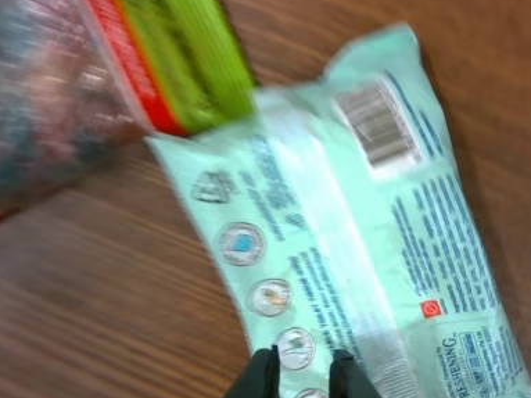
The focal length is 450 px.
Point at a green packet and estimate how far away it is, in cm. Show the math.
Location: (318, 186)
Endpoints: (242, 321), (470, 215)
Apparent size = √((470 - 242)² + (321 - 215)²) = 251 px
Real size ≈ 7.2 cm
Distance = focal length · real size / apparent size = 450 · 7.2 / 251 = 12.9 cm
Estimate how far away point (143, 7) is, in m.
0.131
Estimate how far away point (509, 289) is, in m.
0.154
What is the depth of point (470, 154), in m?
0.147
